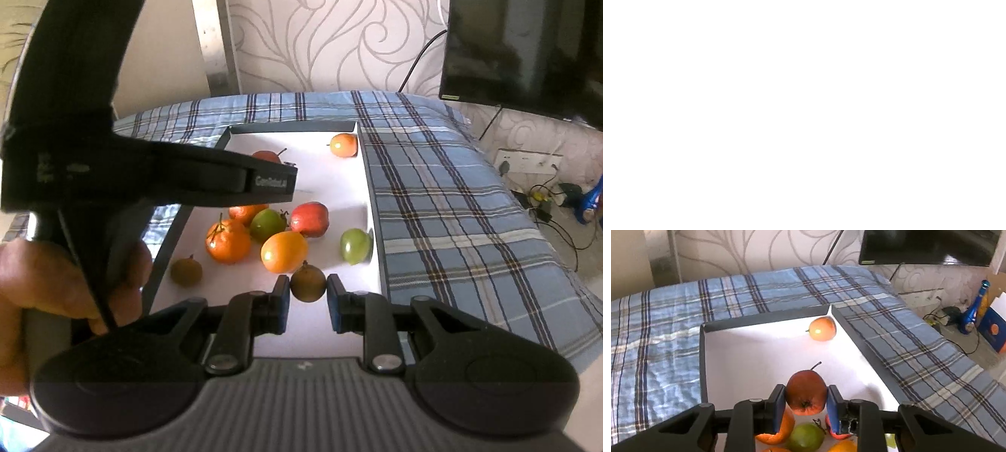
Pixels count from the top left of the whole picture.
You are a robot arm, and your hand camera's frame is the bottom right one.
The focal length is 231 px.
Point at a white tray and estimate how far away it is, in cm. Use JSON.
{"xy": [758, 356], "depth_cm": 26.9}
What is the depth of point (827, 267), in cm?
46.8
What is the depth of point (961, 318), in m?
1.012
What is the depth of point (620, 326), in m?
0.280
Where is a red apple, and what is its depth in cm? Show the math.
Location: (806, 393)
Edge pixels: (806, 370), (806, 415)
Size in pixels = 415 - 370 = 45 px
Physical size ≈ 3.0 cm
Distance from the camera = focal length · physical size / size in pixels = 231 · 3.0 / 45 = 15.4 cm
